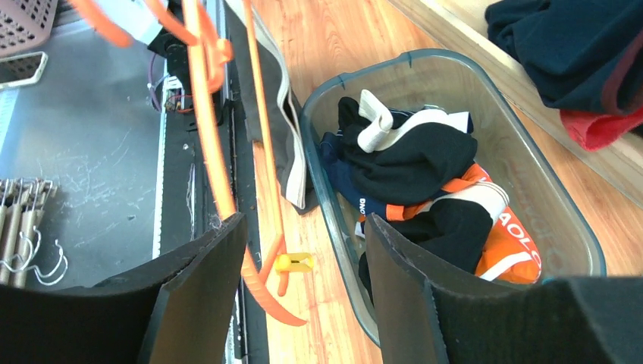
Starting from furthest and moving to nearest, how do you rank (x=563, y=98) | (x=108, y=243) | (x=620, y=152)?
(x=108, y=243)
(x=620, y=152)
(x=563, y=98)

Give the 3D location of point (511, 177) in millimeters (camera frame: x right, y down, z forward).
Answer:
(249, -4, 419)

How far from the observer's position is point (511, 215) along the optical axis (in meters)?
0.40

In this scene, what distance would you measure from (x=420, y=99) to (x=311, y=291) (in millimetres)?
322

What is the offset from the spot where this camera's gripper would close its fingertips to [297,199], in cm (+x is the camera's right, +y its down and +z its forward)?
(-2.3, 0.8, 29.9)

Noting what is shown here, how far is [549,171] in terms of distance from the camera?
35.1 centimetres

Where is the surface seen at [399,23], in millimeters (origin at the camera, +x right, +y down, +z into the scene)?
(146, -279, 581)

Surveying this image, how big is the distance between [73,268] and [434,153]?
54.2 centimetres

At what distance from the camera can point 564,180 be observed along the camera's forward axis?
424mm

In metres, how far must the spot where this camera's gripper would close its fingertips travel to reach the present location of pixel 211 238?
0.05

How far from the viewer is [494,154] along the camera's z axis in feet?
1.44

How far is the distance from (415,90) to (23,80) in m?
0.80

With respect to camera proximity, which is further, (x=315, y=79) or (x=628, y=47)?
(x=315, y=79)

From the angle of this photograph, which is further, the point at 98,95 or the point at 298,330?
the point at 98,95

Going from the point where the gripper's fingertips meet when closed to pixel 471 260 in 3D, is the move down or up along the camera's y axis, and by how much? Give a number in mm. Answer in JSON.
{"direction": "down", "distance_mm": 59}

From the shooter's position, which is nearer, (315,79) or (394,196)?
(394,196)

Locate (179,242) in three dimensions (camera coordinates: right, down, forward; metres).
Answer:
(-0.205, 0.092, 0.480)

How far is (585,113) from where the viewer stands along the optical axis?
0.34 m

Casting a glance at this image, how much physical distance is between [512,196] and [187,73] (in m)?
0.51

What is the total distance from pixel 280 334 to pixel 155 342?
1.246ft

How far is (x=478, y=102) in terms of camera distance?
0.43m

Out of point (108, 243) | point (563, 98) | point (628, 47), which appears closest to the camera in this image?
point (628, 47)

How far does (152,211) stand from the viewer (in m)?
0.51

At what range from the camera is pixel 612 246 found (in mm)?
384

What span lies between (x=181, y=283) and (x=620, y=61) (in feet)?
1.23

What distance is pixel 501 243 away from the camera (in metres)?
0.35

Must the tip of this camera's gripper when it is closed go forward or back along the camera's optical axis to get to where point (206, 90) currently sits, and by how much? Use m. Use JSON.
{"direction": "forward", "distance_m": 0.044}
